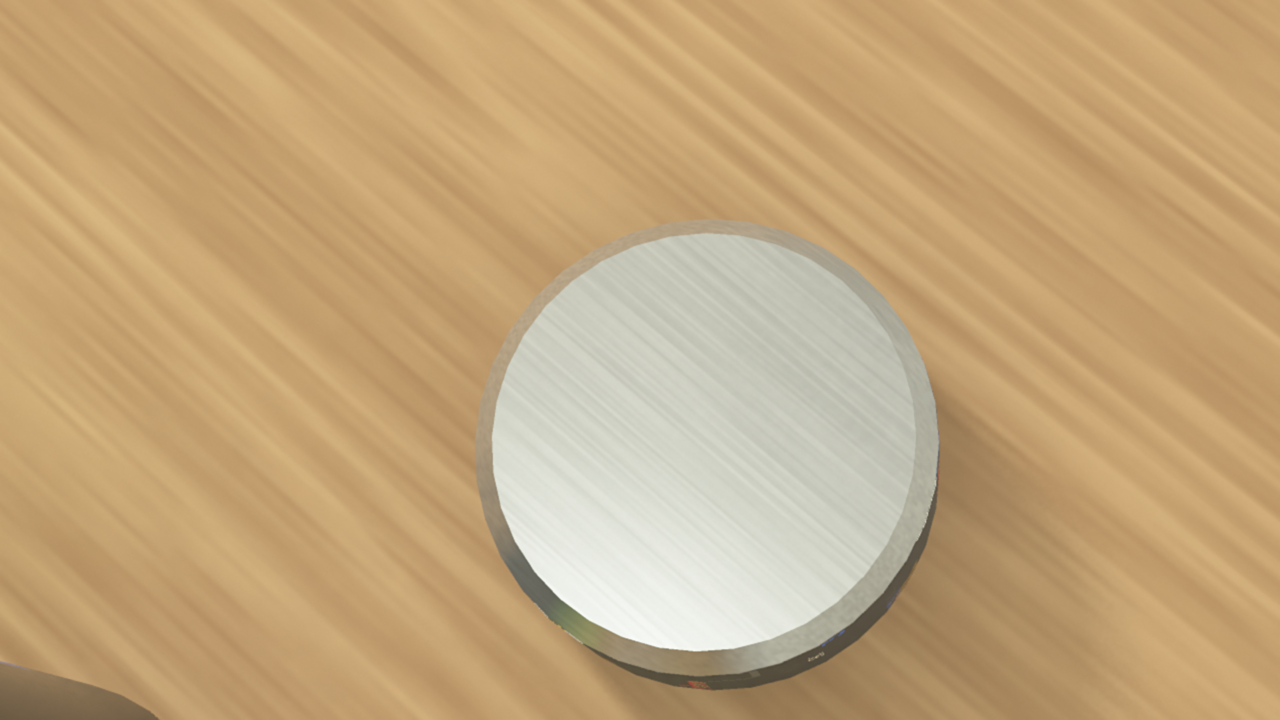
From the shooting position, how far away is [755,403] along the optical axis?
0.403 meters

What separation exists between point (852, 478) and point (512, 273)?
0.092 metres

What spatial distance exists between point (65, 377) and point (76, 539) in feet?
0.112

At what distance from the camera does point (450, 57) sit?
465mm

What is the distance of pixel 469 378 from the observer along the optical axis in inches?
17.63

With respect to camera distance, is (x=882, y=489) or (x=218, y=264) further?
(x=218, y=264)

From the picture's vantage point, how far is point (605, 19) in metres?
0.462

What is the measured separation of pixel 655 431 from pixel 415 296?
0.074 m

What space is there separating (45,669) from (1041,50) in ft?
0.770

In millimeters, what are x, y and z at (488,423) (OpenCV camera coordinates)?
(-28, 12, 410)

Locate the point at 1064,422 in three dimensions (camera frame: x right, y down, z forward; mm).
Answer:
(82, 12, 430)

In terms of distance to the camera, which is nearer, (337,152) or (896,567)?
(896,567)

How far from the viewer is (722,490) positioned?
0.400m

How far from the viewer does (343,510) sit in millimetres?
445

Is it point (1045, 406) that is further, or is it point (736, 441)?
point (1045, 406)

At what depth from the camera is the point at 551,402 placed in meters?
0.408

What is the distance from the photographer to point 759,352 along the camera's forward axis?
405 mm
